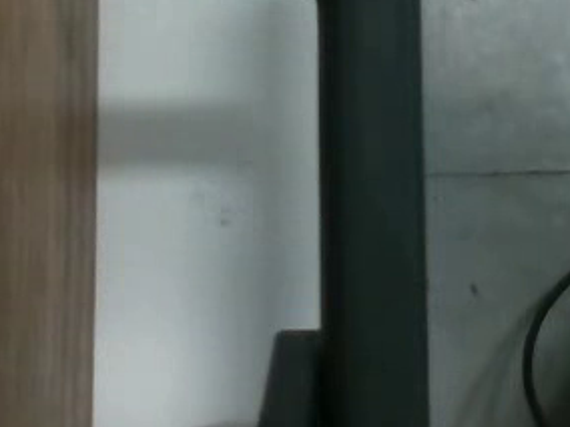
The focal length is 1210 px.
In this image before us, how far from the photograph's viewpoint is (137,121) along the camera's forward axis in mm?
255

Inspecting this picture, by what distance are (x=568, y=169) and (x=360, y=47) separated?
2.263 feet

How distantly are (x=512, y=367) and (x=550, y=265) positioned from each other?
7.3cm

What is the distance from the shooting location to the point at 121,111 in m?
0.255

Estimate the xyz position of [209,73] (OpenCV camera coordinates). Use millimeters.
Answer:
(-16, -30, 255)

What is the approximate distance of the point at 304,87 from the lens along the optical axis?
0.255 meters

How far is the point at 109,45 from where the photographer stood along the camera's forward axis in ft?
0.840

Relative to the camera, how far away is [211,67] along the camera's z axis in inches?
10.04

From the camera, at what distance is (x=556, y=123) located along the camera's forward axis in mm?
812

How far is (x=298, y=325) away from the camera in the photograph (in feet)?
0.825

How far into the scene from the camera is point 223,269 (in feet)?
0.827

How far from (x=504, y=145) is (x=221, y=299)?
0.585m

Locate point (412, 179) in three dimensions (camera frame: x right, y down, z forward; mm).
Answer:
(16, -4, 147)

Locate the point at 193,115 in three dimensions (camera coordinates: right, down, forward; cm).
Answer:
(-1.9, -2.1, 25.5)

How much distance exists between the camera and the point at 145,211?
253mm

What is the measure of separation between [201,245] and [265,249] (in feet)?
0.043
